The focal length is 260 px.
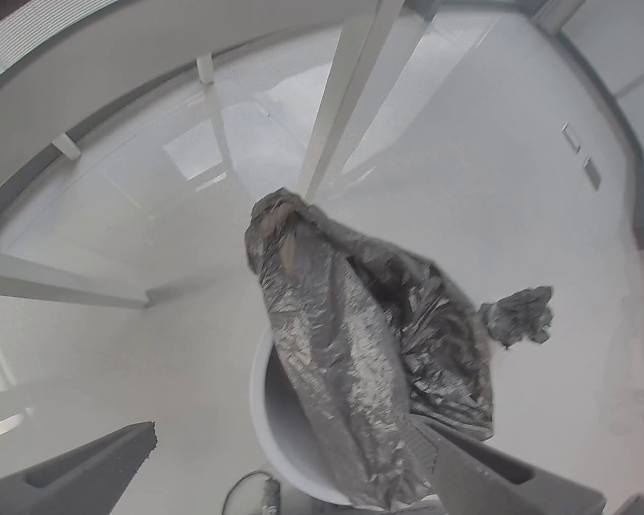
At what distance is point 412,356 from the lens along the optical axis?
0.801 ft

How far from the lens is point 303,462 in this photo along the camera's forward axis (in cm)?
18.6

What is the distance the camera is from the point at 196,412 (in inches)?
14.16

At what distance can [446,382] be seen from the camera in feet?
0.789

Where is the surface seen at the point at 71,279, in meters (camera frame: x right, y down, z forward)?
(-0.259, 0.015, 0.198)

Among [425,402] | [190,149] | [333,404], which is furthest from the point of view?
[190,149]

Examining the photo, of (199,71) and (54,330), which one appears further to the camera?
(199,71)

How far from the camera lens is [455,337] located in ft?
0.794

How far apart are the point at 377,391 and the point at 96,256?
0.499 m

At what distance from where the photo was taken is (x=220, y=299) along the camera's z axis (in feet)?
1.352

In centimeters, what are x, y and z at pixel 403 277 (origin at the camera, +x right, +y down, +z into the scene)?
(6.8, 1.6, 22.0)

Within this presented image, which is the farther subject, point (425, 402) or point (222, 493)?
point (222, 493)

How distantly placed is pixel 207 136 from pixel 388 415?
536mm

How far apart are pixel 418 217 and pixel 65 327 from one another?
0.721 m

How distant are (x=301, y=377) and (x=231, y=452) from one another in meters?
0.332

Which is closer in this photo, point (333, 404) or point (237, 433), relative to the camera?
point (333, 404)

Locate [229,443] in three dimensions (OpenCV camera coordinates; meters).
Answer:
(-0.147, 0.317, 0.361)

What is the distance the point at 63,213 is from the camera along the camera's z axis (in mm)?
366

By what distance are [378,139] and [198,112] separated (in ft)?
1.249

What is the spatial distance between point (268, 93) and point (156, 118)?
0.243 metres

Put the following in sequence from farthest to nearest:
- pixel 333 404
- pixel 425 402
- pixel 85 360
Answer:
pixel 85 360 → pixel 425 402 → pixel 333 404

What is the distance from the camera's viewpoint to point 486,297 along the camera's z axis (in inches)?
21.33

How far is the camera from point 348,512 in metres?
0.231
